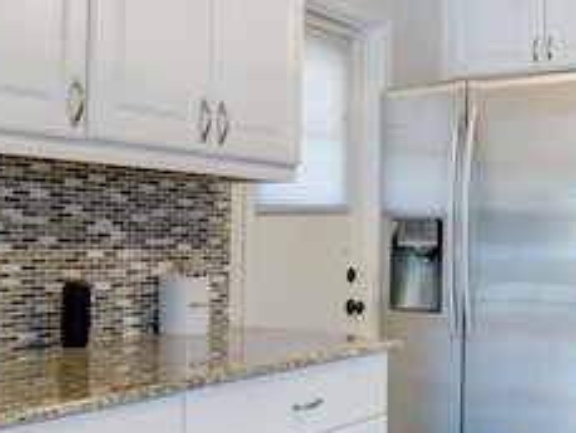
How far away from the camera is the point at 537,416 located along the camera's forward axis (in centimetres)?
288

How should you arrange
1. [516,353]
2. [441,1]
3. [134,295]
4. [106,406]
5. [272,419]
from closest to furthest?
[106,406]
[272,419]
[134,295]
[516,353]
[441,1]

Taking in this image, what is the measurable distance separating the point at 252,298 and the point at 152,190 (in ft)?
1.83

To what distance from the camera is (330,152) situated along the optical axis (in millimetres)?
3303

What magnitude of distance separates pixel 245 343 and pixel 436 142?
128 centimetres

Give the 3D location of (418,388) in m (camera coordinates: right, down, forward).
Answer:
(0.51, 0.67, 3.16)

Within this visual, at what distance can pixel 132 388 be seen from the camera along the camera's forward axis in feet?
5.30

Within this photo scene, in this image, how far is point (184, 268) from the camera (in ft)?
8.35

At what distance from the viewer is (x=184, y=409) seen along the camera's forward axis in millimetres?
1727

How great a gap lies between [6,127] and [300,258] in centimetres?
149

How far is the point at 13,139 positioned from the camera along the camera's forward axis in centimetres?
182

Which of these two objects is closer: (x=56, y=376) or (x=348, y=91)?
(x=56, y=376)

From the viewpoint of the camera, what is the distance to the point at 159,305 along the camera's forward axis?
2409mm

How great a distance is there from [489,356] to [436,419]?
0.34m

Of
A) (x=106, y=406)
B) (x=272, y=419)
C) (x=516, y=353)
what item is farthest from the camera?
(x=516, y=353)

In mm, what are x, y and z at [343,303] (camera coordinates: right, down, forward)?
(231, 347, 3291)

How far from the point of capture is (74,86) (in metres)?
1.91

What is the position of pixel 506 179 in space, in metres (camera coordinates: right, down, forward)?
(0.81, -0.13, 2.95)

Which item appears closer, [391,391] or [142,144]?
[142,144]

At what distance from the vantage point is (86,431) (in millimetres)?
1559

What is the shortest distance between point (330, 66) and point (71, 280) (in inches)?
58.9

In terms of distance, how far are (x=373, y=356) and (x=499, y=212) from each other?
3.32 ft

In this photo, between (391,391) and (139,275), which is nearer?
(139,275)
